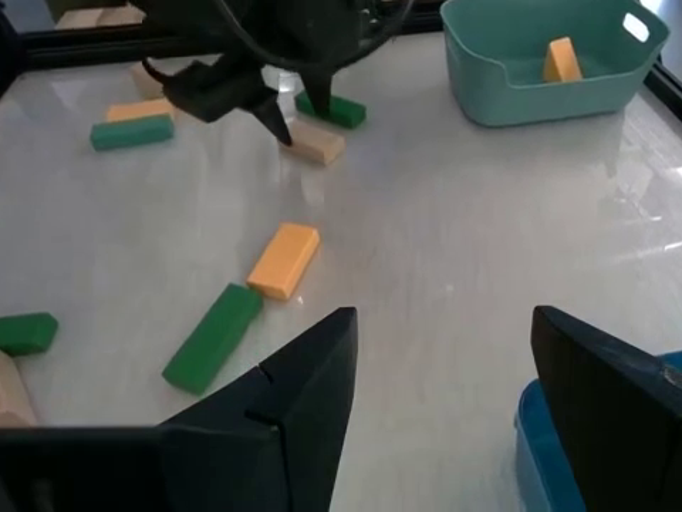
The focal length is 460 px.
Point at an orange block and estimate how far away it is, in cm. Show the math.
Pixel: (283, 262)
Edge pixels: (266, 249), (304, 269)
Size in pixels = √((304 - 266)² + (269 - 249)²) = 43 px
True size ≈ 3.3 cm
Depth = focal length × true size / size in pixels = 460 × 3.3 / 43 = 35.3 cm
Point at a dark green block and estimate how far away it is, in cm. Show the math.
Pixel: (125, 134)
Edge pixels: (91, 138), (174, 126)
Size in pixels = √((174 - 91)² + (138 - 126)²) = 84 px
True size ≈ 7.6 cm
Depth = focal length × true size / size in pixels = 460 × 7.6 / 84 = 41.6 cm
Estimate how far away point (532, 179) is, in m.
0.408
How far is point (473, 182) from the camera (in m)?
0.407
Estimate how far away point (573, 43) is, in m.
0.528
